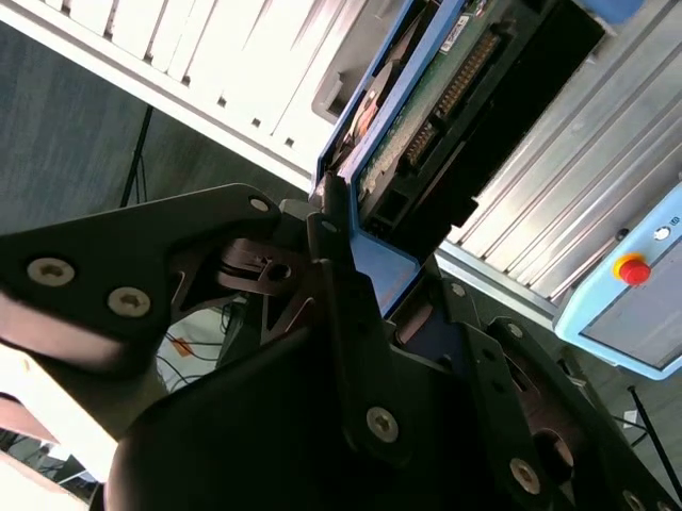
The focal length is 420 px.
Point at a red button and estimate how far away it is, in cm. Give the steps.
Location: (629, 272)
Endpoints: (622, 256), (639, 284)
Apparent size = √((639 − 622)² + (284 − 256)²) = 33 px
Actual size ≈ 3.6 cm
Distance from the camera = focal length × actual size ÷ apparent size = 420 × 3.6 ÷ 33 = 45.8 cm
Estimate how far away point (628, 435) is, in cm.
191.0
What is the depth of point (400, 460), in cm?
6.3
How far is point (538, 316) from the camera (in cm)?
57.8
